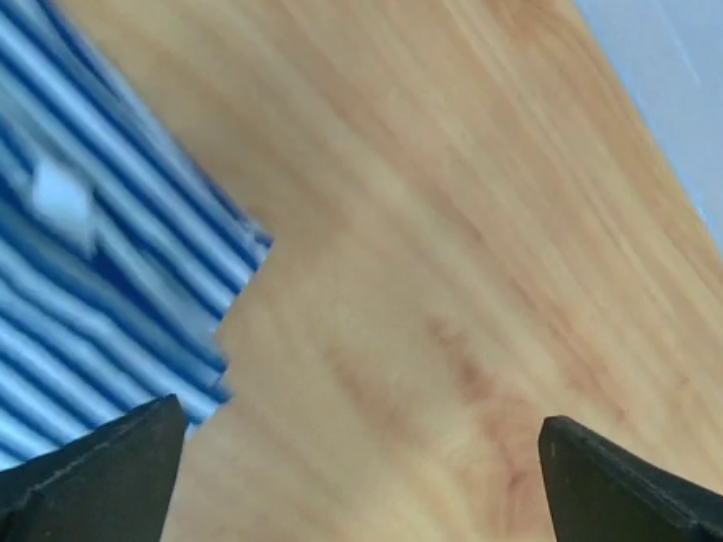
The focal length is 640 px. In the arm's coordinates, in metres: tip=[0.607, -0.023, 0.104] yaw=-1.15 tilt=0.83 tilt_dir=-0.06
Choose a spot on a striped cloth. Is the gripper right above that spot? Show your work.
Striped cloth: at (38, 263)
Spot straight below the gripper: (254, 361)
Error right in the image ≈ -0.066 m
Error up in the image ≈ 0.034 m
Image right, in the arm's axes = (cos(yaw), sin(yaw)) = (cos(-1.15), sin(-1.15)) = (0.408, -0.913)
Image up, in the arm's axes = (-sin(yaw), cos(yaw)) = (0.913, 0.408)
Move = error right · image right + error up · image up = -0.066 · (0.408, -0.913) + 0.034 · (0.913, 0.408) = (0.004, 0.074) m
Target = tip + move = (0.607, -0.023) + (0.004, 0.074) = (0.611, 0.051) m
Distance to move = √(0.004² + 0.074²) = 0.074 m
Lined up (within 0.02 m)? 0.074 ≥ 0.02, so no
